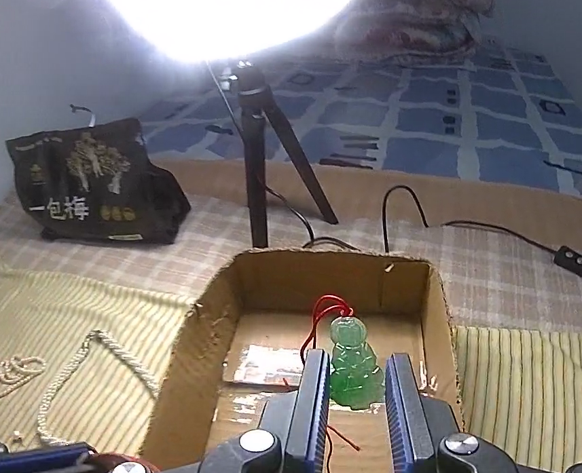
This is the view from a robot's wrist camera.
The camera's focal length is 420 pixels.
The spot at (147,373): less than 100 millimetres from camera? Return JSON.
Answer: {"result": false}
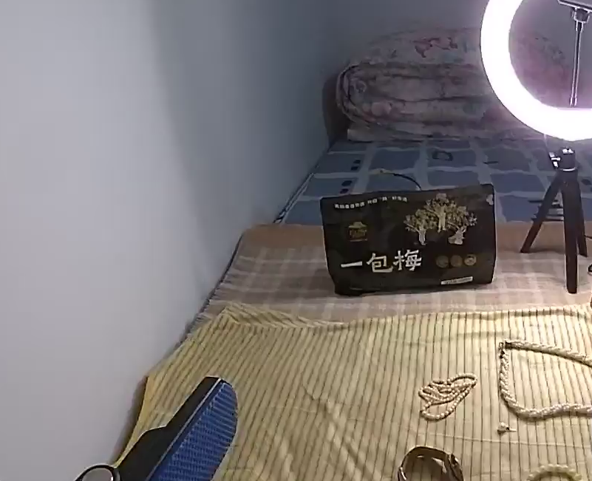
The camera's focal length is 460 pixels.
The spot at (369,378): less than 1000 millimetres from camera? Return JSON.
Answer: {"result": true}
